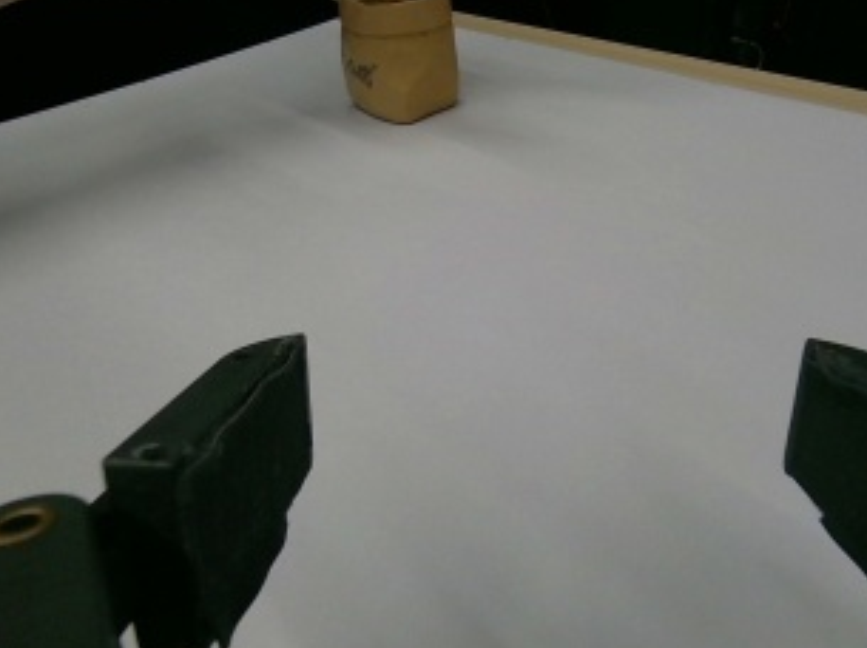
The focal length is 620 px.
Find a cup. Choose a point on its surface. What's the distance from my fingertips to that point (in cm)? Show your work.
Where the fingertips would meet: at (536, 356), depth: about 11.2 cm
Cup: at (402, 66), depth: about 39.8 cm
Forward = object depth - fingertip depth = 39.8 - 11.2 = 28.6 cm
Right of the fingertips: about -6.4 cm
Down from the fingertips: about -17.1 cm
Straight-line distance = sqrt(forward^2 + right^2 + down^2) = sqrt(28.6^2 + (-6.4)^2 + (-17.1)^2) = 33.9 cm
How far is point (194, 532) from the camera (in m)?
0.06
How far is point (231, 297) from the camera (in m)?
0.29
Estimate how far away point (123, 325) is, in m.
0.28
